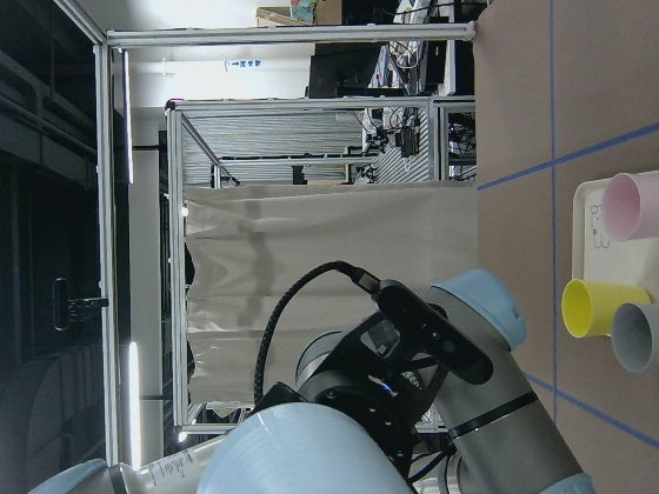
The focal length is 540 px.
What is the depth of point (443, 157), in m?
1.936
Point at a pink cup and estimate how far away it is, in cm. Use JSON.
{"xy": [631, 194], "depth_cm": 61.4}
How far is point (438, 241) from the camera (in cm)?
189.8
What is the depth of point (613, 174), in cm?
76.5
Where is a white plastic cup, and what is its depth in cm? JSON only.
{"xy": [299, 480], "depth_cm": 21.1}
